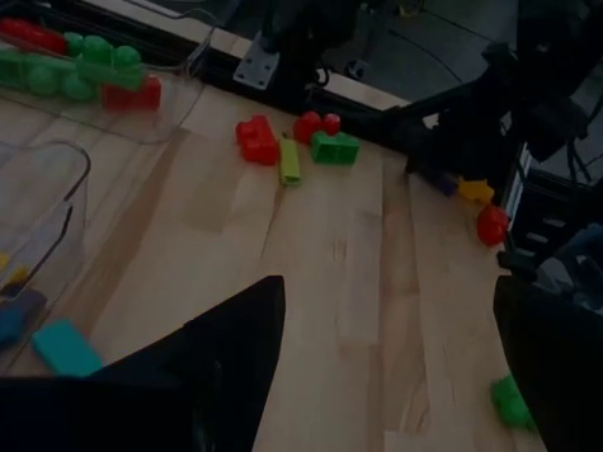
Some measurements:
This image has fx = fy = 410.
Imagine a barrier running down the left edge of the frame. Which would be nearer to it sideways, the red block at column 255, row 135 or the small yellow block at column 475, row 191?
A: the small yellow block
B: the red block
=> B
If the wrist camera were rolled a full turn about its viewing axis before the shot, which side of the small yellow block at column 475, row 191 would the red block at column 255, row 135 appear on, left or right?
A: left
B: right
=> A
